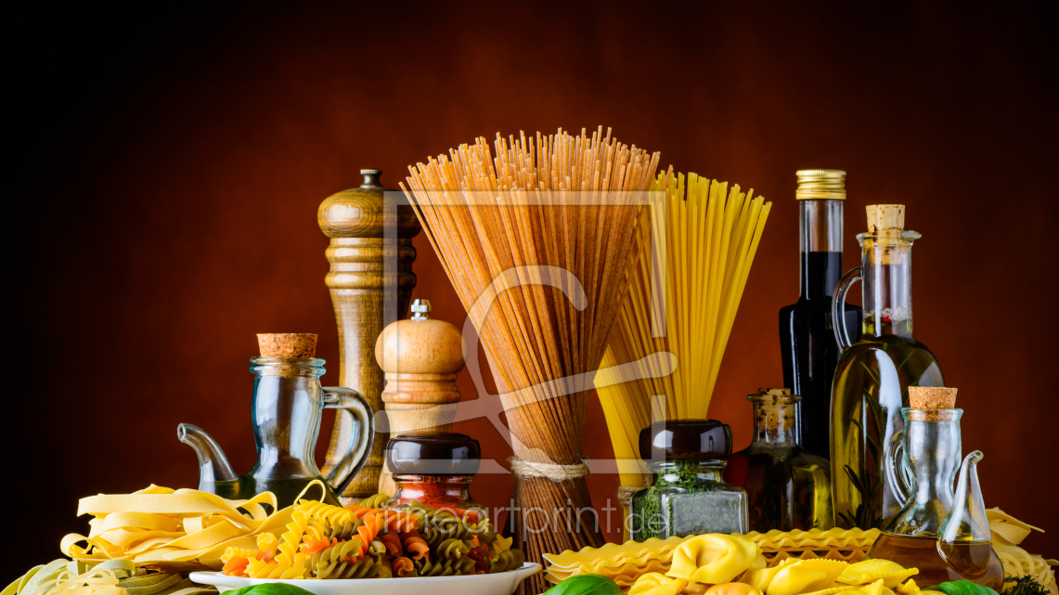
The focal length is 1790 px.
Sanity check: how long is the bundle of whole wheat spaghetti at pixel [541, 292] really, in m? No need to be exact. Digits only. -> 0.26
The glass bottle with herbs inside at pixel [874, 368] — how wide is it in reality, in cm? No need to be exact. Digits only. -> 6
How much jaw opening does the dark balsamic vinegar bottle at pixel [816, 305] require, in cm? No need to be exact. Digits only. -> 5
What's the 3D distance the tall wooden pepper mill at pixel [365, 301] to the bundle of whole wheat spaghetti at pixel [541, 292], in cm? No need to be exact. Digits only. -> 16
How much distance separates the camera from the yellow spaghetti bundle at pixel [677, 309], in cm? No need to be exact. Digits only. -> 106
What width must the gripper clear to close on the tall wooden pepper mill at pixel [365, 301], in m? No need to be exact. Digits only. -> 0.05
